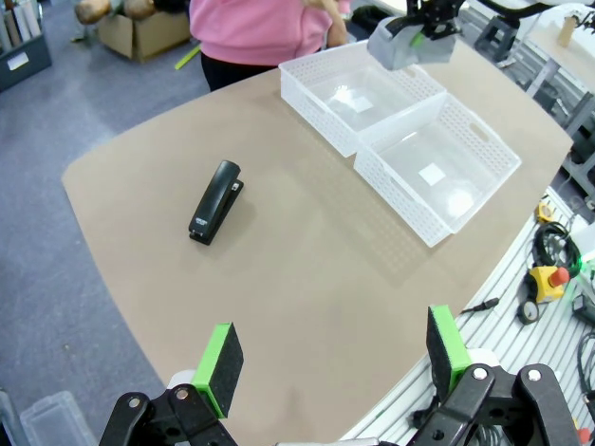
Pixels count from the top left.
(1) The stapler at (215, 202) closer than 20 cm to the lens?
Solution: No
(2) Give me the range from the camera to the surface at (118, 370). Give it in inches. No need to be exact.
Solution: 44 in
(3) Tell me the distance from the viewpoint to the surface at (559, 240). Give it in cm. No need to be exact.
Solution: 74 cm
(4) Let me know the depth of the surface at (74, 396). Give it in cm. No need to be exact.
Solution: 103 cm
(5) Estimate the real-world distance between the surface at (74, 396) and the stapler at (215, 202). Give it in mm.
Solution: 1184 mm
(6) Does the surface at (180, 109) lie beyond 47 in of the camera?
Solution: No
